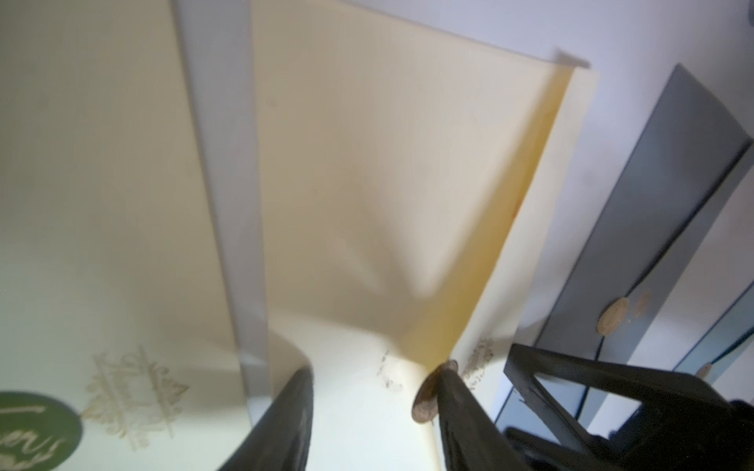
Input: Depth to the cream envelope at (417, 130), please. [cm] Roughly is fine.
Output: 8 cm
Input: Which horizontal and vertical shift centers the end effector on the cream envelope at (417, 130)? [cm] Roughly is fine.
Output: right 1 cm, then up 8 cm
